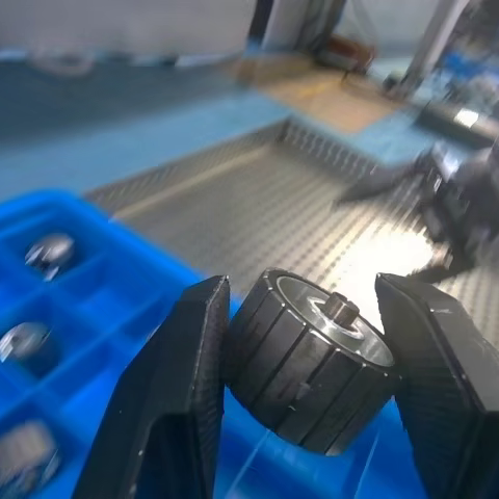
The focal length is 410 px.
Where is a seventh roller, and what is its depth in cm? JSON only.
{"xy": [315, 360], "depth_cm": 7.8}
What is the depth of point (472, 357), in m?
0.068
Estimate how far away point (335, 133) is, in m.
0.719
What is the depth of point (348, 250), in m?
0.465
